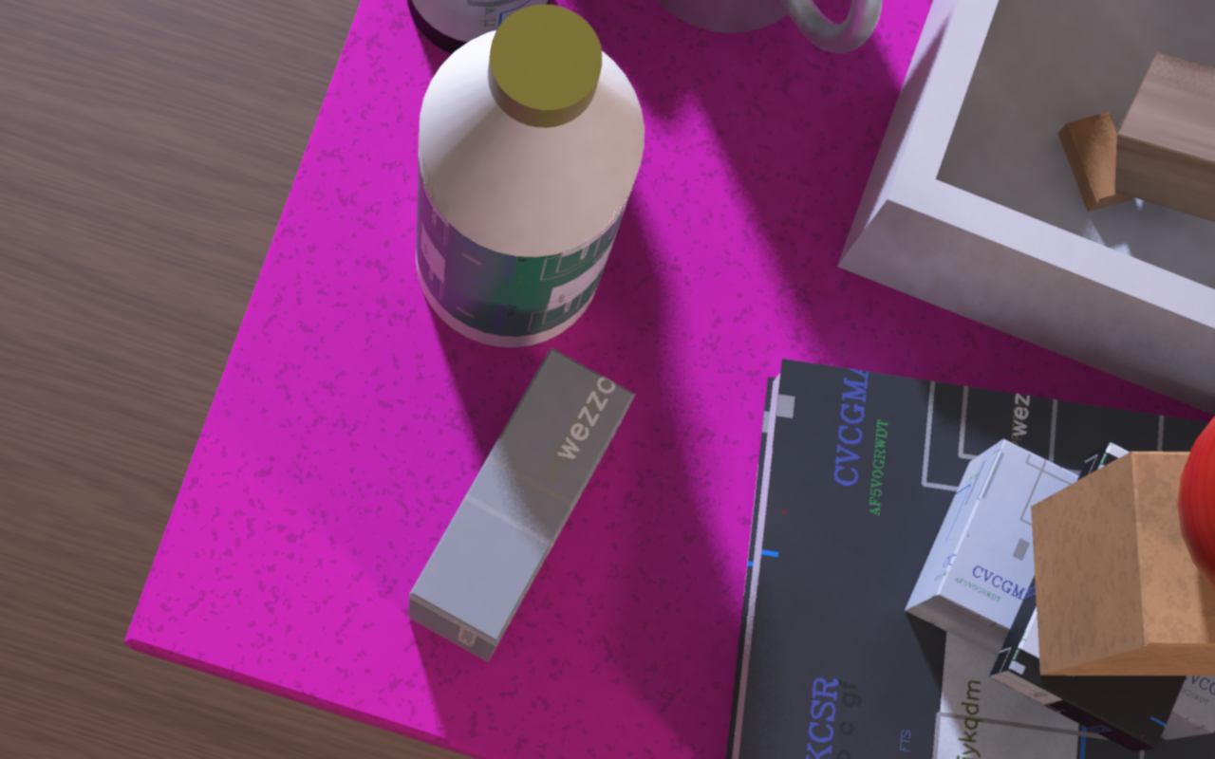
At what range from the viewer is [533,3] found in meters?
0.68

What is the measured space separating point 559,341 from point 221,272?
0.70 metres

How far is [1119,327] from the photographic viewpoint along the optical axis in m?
0.66

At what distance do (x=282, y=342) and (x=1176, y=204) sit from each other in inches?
12.52

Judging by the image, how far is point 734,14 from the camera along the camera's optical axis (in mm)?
706

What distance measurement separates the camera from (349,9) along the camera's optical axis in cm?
140.0

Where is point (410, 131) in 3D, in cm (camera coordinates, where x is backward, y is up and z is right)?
(-70.0, 8.9, -7.0)

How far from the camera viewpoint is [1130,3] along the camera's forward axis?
73.8 cm

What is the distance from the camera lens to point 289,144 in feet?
4.50

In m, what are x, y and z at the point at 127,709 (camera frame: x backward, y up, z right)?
(-1.271, -0.214, -0.311)

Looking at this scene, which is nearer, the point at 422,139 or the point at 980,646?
the point at 422,139

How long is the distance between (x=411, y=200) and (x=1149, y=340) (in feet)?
0.85

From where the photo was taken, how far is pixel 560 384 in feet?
2.03

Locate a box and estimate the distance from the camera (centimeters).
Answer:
(518,505), 60.8 centimeters

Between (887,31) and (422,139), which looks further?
(887,31)

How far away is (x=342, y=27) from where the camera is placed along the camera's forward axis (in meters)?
1.40

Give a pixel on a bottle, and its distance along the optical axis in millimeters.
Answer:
[523,176], 547 millimeters

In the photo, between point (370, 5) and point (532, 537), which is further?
point (370, 5)

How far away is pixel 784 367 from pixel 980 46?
125mm
